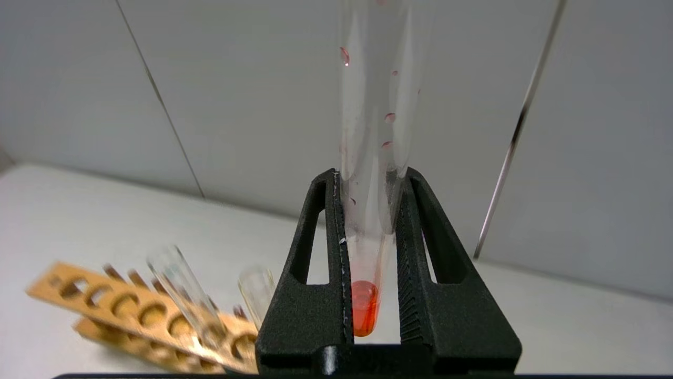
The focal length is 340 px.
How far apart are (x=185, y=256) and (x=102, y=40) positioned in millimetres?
267

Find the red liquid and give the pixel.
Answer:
(364,308)

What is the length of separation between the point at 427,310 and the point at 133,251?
475 mm

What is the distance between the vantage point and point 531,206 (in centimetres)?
33.7

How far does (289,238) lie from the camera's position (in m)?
0.45

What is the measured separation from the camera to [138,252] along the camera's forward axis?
0.45 metres

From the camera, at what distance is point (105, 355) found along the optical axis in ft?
1.14

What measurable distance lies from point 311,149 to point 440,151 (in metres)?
0.14

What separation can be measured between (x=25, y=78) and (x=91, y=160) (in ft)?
0.45

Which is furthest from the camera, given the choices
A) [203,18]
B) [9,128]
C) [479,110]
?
[9,128]

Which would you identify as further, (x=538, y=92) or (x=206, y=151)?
(x=206, y=151)

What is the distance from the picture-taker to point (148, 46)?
0.36 m

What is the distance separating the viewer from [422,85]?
0.29 meters

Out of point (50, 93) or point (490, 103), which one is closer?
point (490, 103)

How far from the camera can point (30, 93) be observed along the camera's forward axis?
480 millimetres

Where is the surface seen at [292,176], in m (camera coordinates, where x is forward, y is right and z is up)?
(0.424, -0.058, 0.022)

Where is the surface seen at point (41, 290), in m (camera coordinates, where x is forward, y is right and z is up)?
(0.305, -0.268, -0.087)

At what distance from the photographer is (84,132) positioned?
1.647ft
